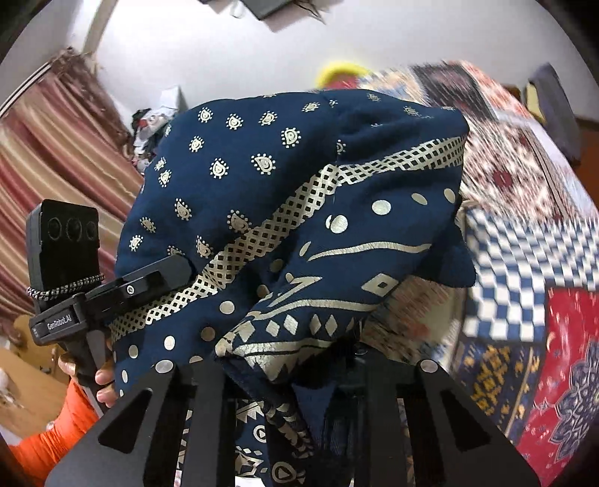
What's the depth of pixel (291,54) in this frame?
approximately 91 cm

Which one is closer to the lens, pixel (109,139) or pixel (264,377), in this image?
pixel (264,377)

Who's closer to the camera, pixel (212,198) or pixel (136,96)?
pixel (212,198)

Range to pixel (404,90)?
approximately 33 cm

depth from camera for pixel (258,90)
approximately 117 cm

